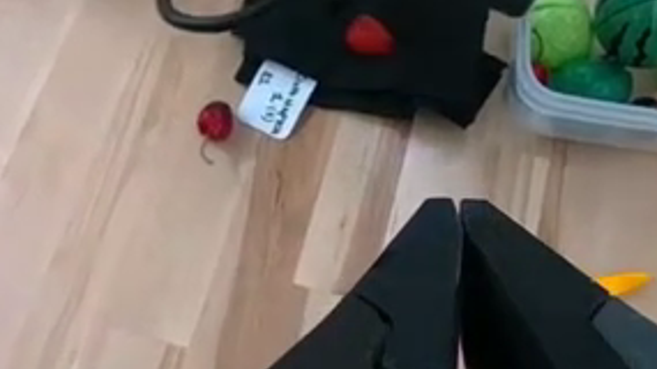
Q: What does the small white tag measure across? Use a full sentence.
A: The span of the small white tag from edge to edge is 3.4 centimetres.
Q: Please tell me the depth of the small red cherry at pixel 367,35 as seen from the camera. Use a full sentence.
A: The estimated depth of the small red cherry at pixel 367,35 from the camera is 46.9 centimetres.
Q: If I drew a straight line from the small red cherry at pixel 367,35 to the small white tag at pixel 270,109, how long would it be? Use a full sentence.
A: The distance from the small red cherry at pixel 367,35 to the small white tag at pixel 270,109 is 7.5 centimetres.
